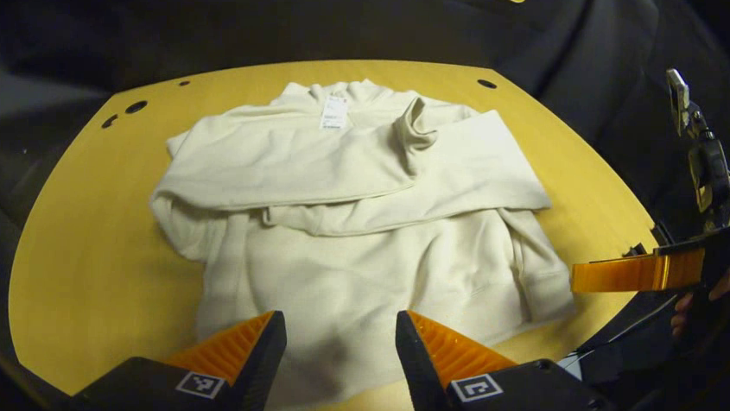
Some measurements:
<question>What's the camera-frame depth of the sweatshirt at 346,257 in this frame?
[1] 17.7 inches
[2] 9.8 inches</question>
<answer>[2]</answer>
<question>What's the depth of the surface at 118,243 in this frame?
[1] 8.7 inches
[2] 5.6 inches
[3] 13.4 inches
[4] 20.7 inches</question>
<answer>[1]</answer>
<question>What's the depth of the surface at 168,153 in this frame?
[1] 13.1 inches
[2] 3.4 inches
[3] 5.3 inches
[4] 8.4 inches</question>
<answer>[1]</answer>
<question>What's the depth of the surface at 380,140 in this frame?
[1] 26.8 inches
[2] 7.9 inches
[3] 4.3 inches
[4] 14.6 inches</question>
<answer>[4]</answer>
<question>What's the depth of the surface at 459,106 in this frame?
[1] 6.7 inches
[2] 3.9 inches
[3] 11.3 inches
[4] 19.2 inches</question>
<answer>[4]</answer>
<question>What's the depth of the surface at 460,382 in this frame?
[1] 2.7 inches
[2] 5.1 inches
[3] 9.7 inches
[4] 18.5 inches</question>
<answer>[1]</answer>
